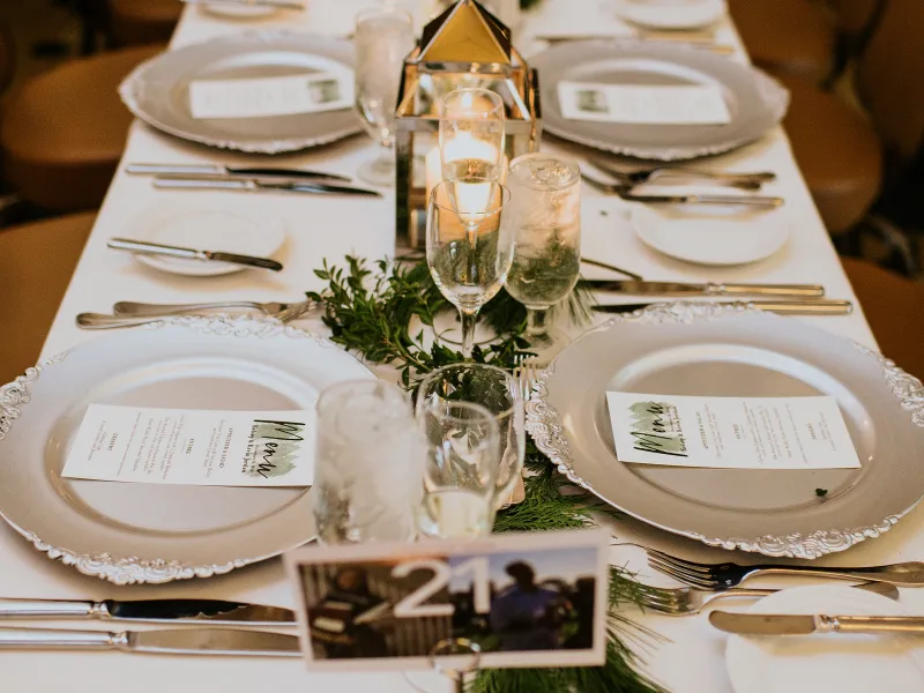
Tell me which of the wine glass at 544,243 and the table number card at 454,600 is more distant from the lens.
The wine glass.
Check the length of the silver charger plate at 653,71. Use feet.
Approximately 1.0 feet.
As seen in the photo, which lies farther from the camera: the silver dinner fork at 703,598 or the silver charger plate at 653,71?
The silver charger plate.
